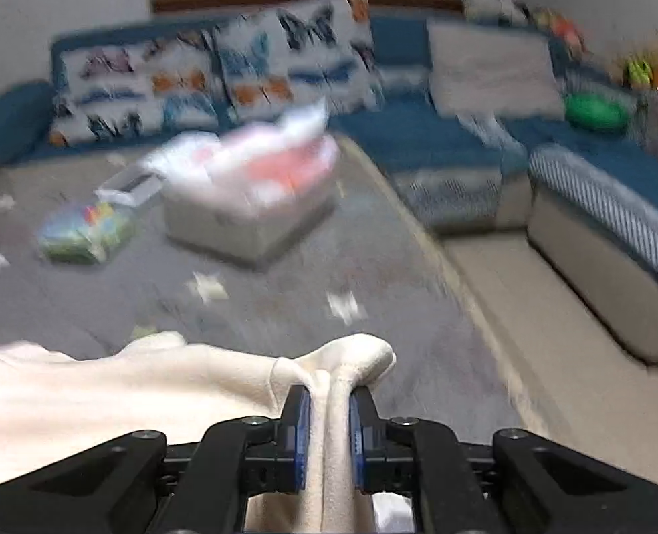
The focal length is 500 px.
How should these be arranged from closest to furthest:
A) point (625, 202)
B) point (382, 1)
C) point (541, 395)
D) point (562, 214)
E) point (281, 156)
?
point (541, 395), point (281, 156), point (625, 202), point (562, 214), point (382, 1)

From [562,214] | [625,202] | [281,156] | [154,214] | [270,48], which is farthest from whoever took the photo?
[270,48]

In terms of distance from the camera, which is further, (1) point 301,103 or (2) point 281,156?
(1) point 301,103

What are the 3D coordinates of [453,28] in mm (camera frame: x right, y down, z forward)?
(534, -1031, 1925)

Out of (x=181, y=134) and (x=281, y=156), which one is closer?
(x=281, y=156)

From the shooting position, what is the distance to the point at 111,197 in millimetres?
401

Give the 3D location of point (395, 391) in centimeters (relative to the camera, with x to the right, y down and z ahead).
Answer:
(3.3, 6.3, 24.3)

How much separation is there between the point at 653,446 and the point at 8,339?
1266 millimetres

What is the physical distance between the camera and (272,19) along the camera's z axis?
1746 mm

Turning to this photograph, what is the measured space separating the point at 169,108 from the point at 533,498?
70.75 inches

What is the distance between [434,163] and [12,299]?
1.394m

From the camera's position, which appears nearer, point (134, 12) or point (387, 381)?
point (387, 381)

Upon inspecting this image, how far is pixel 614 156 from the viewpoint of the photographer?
147.8 cm

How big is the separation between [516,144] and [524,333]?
0.678m

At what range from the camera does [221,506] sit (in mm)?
64

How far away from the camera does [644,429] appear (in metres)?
1.004

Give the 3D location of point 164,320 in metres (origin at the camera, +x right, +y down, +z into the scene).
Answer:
(-0.099, 0.032, 0.287)

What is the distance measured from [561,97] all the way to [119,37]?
1.882 meters

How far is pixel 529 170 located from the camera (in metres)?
1.549

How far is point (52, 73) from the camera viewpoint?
1.653 m

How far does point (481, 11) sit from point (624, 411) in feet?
5.997

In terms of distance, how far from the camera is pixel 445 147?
155.2 centimetres

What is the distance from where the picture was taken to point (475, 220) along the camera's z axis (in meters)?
1.654
